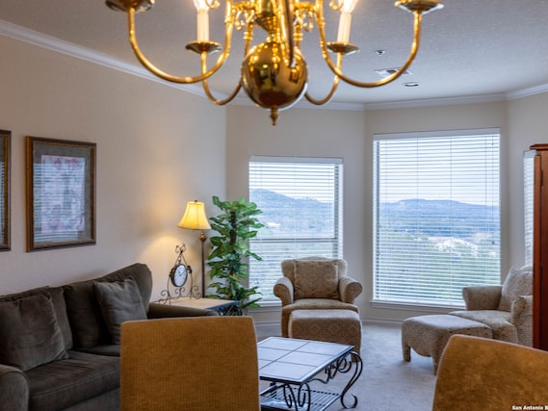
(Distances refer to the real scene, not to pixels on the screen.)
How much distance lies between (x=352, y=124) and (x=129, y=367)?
5.29 m

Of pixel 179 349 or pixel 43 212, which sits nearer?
pixel 179 349

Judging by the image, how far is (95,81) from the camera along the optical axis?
4576 millimetres

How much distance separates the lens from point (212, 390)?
200cm

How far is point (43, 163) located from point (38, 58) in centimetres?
75

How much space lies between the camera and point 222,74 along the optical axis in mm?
5214

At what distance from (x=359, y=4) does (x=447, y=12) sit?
23.0 inches

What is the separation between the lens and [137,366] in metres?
1.97

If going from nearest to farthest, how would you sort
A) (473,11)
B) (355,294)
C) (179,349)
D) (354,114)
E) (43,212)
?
(179,349) < (473,11) < (43,212) < (355,294) < (354,114)

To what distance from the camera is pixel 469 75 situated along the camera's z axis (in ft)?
17.1

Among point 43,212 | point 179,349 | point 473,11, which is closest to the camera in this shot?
point 179,349

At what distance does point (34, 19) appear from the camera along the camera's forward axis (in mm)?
3674

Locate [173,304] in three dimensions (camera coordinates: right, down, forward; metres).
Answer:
(-0.92, 0.91, 5.15)

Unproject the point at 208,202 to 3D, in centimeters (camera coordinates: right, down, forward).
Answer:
(-72, -3, 616)

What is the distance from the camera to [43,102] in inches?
162

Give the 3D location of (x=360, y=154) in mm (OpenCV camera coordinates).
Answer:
(1060, -624, 6828)

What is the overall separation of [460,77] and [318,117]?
6.21 feet

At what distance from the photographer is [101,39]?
4143 mm

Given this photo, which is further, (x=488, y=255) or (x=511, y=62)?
(x=488, y=255)

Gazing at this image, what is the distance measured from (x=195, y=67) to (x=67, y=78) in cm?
114

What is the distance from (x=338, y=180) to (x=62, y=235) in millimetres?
3490

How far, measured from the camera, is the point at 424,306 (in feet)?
21.5

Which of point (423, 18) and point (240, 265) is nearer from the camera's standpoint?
point (423, 18)
